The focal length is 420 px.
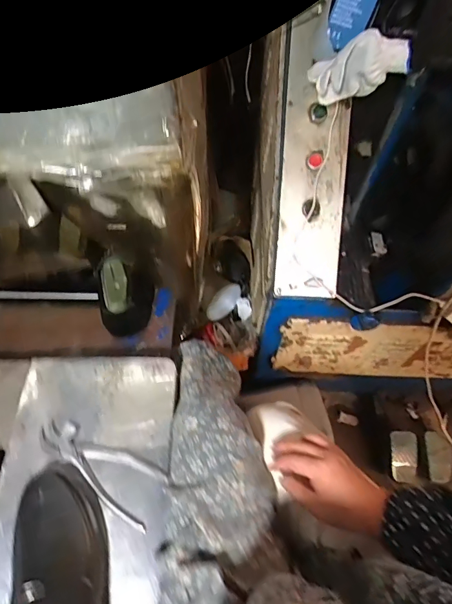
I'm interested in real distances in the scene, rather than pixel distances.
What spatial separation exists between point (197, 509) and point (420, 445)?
1041 mm

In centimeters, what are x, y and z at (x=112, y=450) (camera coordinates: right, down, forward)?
(-15.7, 20.6, 58.6)

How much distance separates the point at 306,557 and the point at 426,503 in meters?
0.162

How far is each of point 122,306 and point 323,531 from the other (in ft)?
1.442

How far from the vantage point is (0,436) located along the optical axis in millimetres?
599

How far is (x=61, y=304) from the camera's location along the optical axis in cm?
83.1

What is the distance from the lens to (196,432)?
0.548m

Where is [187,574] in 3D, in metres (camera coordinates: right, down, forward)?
(-0.041, 0.288, 0.447)

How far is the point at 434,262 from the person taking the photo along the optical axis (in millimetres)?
823

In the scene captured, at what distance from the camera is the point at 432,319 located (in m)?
0.920

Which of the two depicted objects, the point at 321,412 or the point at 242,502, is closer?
the point at 242,502

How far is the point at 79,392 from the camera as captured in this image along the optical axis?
62.4 centimetres

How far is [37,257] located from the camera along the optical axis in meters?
0.802

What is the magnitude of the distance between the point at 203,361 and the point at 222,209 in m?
0.995

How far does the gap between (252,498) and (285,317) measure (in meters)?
0.474

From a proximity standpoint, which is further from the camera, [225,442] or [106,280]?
[106,280]

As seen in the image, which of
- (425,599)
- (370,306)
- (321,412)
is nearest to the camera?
(425,599)

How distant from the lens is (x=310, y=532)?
54.0 centimetres

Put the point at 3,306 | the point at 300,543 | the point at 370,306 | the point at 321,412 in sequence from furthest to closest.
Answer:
the point at 321,412 → the point at 370,306 → the point at 3,306 → the point at 300,543

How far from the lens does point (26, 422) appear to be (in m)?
0.598

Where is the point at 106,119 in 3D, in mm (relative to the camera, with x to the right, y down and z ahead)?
(-119, -183, 422)

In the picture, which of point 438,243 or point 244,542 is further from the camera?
point 438,243

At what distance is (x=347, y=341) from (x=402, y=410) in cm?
54.5
